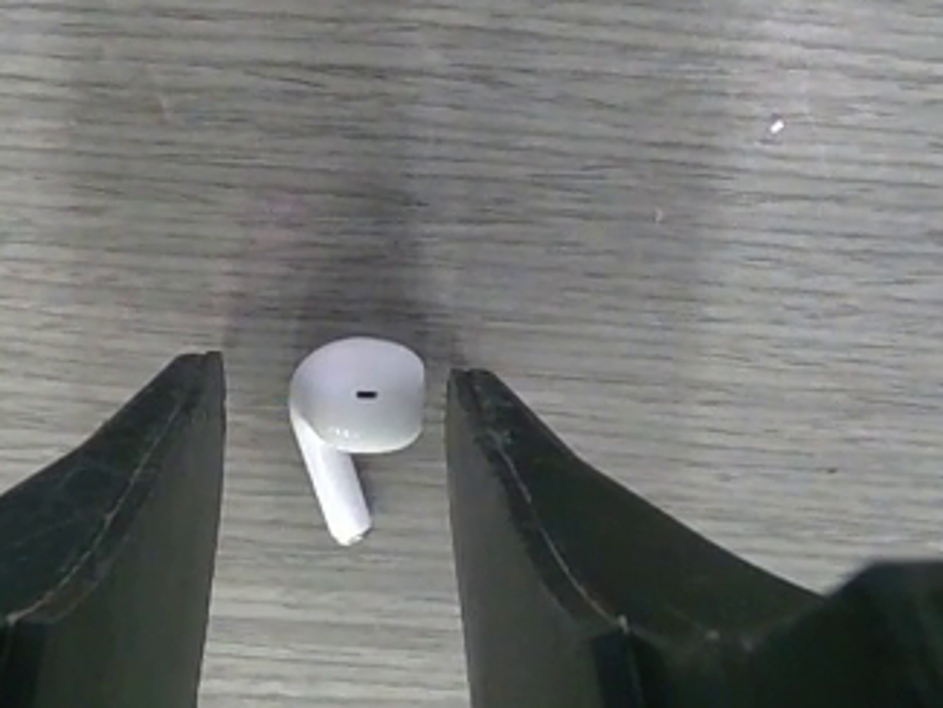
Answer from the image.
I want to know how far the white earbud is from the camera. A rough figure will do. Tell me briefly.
The white earbud is at a depth of 14 centimetres.
